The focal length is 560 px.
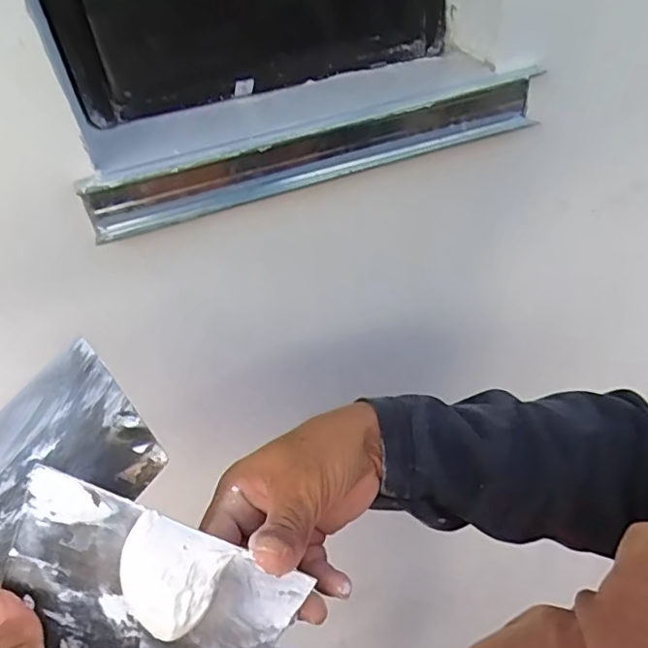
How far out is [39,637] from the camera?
0.260m

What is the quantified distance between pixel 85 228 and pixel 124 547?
0.841 feet

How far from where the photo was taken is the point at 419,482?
0.359 meters

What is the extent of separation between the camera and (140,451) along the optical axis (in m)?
0.302

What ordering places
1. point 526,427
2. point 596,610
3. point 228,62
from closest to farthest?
1. point 596,610
2. point 526,427
3. point 228,62

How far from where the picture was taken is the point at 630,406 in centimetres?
39.6

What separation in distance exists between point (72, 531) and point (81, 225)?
245mm

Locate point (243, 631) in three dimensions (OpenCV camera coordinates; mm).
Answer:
(-40, 155, 285)

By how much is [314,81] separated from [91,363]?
1.092ft

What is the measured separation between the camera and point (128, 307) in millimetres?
479

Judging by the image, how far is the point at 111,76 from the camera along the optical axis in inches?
17.71

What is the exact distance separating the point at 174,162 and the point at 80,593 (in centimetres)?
28.7

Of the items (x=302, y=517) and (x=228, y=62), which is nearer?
(x=302, y=517)

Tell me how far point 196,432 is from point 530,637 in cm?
35.8

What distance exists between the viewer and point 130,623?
0.277 metres

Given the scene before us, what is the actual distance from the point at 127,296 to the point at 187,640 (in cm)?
28.1

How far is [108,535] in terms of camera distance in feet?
0.908

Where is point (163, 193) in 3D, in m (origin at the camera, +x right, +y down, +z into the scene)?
(-0.124, -0.101, 0.434)

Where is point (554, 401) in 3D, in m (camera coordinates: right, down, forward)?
(0.168, 0.056, 0.411)

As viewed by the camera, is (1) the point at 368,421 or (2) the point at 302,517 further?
(1) the point at 368,421

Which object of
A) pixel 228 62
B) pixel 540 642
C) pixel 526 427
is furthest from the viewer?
pixel 228 62

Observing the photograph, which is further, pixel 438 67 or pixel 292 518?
pixel 438 67

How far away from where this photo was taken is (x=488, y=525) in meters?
0.388
